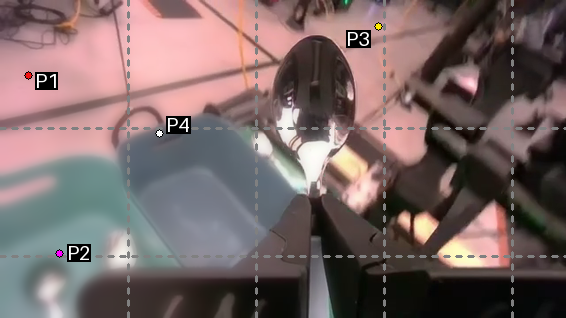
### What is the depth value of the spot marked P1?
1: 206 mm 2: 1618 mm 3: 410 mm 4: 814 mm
2

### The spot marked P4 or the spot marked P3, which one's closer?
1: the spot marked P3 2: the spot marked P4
2

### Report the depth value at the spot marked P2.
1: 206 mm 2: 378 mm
2

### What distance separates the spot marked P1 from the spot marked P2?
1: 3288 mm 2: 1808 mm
2

